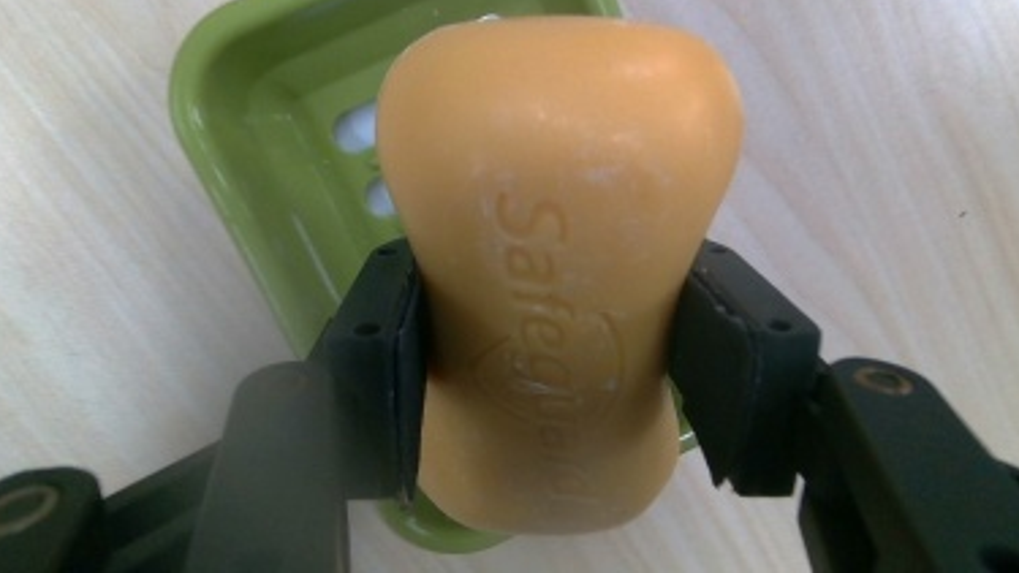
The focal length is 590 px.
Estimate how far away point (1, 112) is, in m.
0.142
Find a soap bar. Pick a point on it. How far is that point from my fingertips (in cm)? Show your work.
Where the fingertips would meet: pixel (543, 281), depth ≈ 11.2 cm
Soap bar: pixel (558, 118), depth ≈ 7.0 cm
Forward = object depth - fingertip depth = 7.0 - 11.2 = -4.2 cm
Right of the fingertips ≈ -0.1 cm
Down from the fingertips ≈ -2.2 cm
Straight-line distance = sqrt(forward^2 + right^2 + down^2) = sqrt((-4.2)^2 + (-0.1)^2 + (-2.2)^2) = 4.7 cm
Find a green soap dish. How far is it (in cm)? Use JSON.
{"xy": [286, 55], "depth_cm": 13.0}
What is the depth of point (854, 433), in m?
0.060
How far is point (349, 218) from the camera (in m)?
0.145
